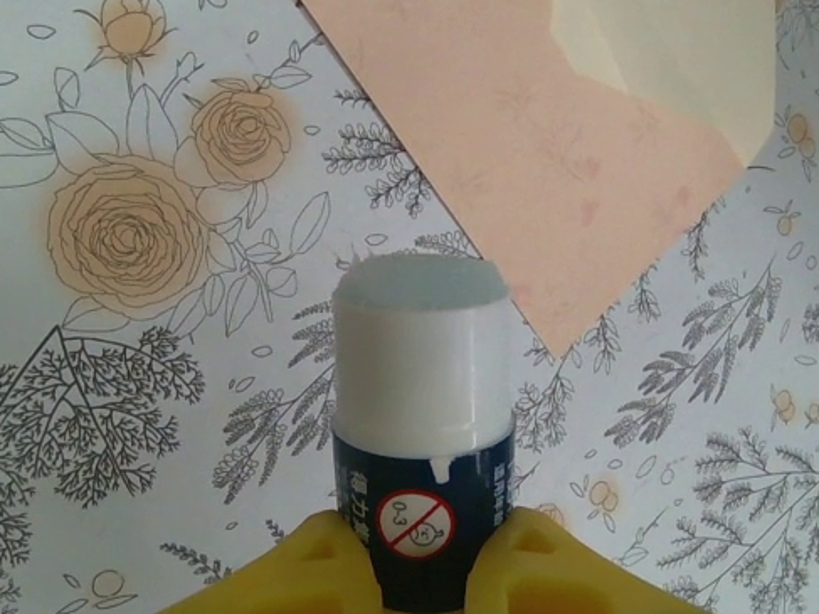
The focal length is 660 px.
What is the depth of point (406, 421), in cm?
7.8
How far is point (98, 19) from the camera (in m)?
0.17
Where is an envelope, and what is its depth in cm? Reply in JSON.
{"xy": [567, 66], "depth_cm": 22.4}
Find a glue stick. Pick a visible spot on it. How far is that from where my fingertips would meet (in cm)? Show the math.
Where the fingertips would meet: pixel (423, 555), depth ≈ 9.4 cm
Glue stick: pixel (422, 322), depth ≈ 7.6 cm
Ahead = object depth - fingertip depth = 7.6 - 9.4 = -1.8 cm
Right of the fingertips ≈ 0.0 cm
Down from the fingertips ≈ -3.4 cm
Straight-line distance = √(ahead² + right² + down²) = √((-1.8)² + 0.0² + (-3.4)²) = 3.8 cm
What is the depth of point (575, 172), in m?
0.23
